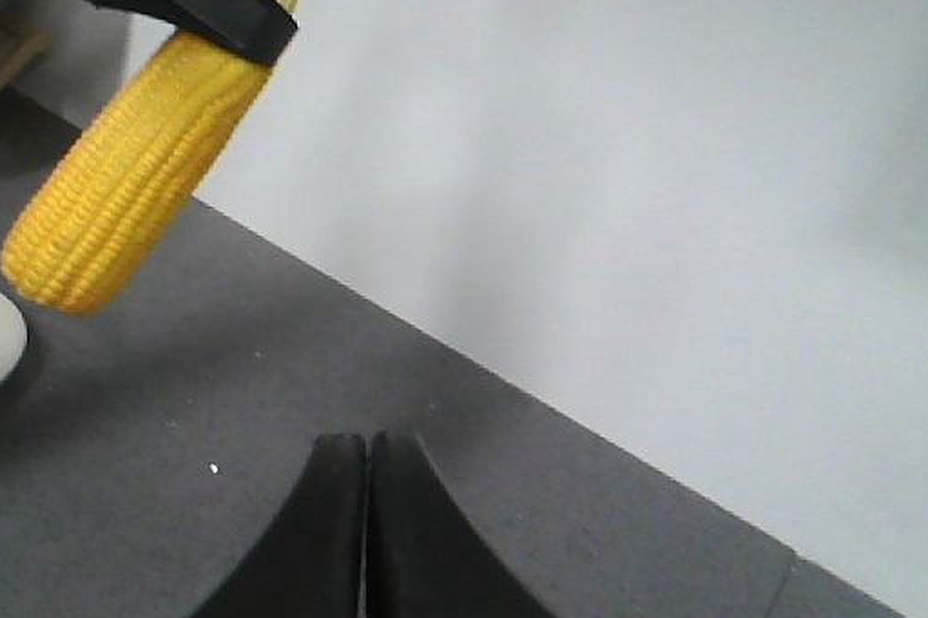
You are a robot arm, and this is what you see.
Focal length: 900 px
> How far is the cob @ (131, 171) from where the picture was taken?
35.5 centimeters
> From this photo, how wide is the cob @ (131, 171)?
4.7 centimeters
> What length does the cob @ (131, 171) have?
12.5 centimeters
